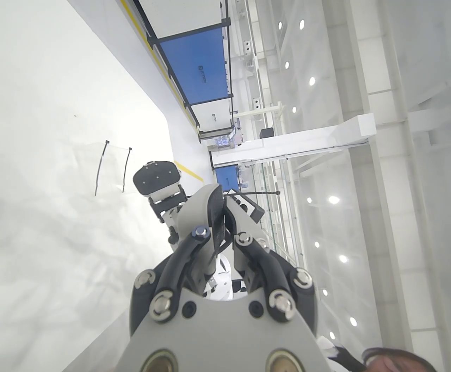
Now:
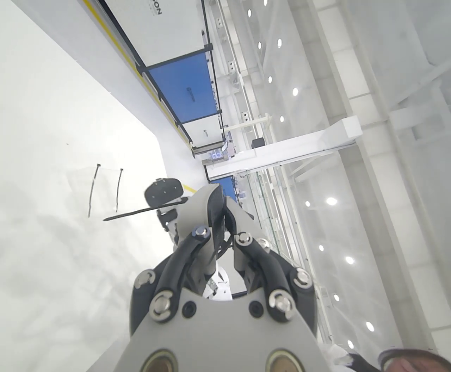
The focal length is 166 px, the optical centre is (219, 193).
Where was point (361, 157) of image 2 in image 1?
[370, 158]
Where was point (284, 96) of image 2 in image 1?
[300, 85]
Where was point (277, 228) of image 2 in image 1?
[276, 221]
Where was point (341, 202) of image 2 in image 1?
[343, 202]
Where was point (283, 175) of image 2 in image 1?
[288, 169]
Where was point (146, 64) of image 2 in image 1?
[158, 36]
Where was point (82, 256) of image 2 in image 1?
[86, 236]
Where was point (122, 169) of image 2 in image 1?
[130, 148]
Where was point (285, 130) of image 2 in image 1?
[296, 122]
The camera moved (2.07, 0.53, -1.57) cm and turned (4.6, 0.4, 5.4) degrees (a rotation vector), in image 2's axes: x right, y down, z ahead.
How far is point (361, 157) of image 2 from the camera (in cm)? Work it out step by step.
Match in image 1: (370, 158)
Lens distortion: too large to triangulate
Depth: about 230.8 cm
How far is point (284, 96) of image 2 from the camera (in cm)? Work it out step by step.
Match in image 1: (300, 85)
Lens distortion: small
Corrected for the turn = (300, 85) rotated by (-4.6, -0.4, -5.4) degrees = (285, 97)
Disparity in x = 285 - 284 = 1 px, too small to triangulate
Depth: about 350.0 cm
